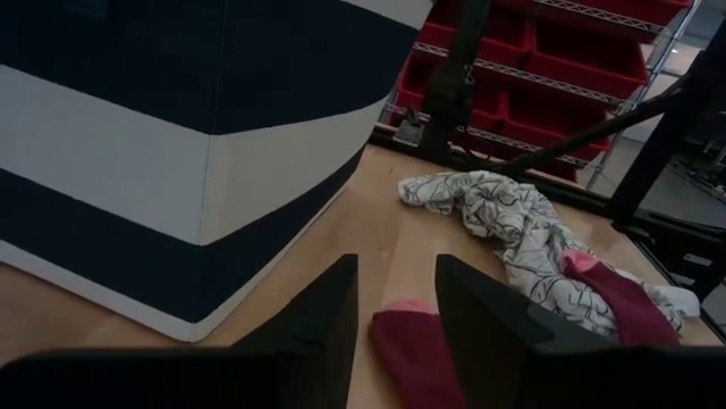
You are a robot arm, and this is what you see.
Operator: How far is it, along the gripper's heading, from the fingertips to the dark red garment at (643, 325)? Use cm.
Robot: Around 16.8 centimetres to go.
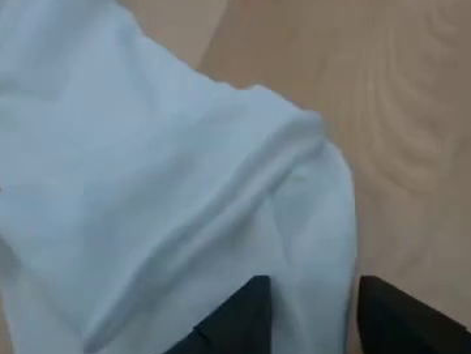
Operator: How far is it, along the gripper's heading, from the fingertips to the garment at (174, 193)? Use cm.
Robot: Around 1.9 centimetres to go.
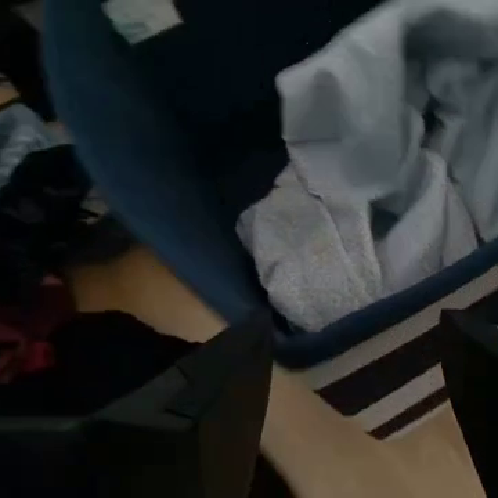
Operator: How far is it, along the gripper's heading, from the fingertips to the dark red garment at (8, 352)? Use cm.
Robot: Around 20.5 centimetres to go.
